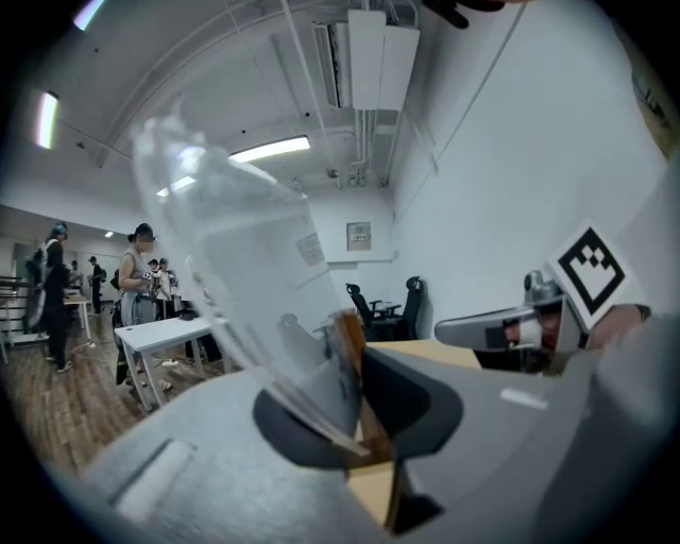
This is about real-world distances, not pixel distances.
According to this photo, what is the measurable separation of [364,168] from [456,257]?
2.273 metres

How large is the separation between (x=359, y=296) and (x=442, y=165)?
67.62 inches

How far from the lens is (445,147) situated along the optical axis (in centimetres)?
94.1

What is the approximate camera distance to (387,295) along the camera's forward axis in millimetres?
2826

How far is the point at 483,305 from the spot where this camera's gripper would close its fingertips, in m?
1.000

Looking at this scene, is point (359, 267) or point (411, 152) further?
point (359, 267)

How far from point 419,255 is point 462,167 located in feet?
3.579

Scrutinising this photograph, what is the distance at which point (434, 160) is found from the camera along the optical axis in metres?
1.153

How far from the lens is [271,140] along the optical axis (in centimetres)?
194.5

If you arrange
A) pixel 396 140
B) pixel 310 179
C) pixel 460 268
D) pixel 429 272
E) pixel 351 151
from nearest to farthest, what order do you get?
pixel 460 268
pixel 429 272
pixel 396 140
pixel 351 151
pixel 310 179

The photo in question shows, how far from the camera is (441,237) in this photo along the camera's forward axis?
1242 mm

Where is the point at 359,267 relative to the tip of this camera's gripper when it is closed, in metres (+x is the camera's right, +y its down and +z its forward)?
(0.251, -0.090, 2.790)

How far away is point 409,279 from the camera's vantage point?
1764 mm

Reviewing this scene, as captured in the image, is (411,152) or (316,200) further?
(316,200)

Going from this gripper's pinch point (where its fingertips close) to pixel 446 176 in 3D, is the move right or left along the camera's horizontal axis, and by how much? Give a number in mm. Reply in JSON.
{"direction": "right", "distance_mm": 781}

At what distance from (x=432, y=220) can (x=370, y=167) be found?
1.732 m

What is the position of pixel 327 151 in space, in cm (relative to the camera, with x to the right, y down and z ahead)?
(-25.1, -167.6, 197.8)

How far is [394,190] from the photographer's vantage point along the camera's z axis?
8.706ft

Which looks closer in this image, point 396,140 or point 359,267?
point 396,140

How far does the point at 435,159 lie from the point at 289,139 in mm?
1609

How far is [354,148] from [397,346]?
274.5 cm

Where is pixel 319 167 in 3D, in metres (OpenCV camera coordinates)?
(-0.473, -1.847, 2.606)

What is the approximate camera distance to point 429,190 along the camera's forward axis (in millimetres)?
1358

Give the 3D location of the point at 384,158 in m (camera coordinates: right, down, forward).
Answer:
(0.641, -1.837, 2.327)

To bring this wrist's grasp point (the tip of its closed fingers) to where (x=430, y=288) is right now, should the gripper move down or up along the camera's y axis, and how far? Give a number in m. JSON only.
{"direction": "down", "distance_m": 0.136}

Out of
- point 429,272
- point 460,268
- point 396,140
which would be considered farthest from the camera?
point 396,140

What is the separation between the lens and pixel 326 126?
5.703 feet
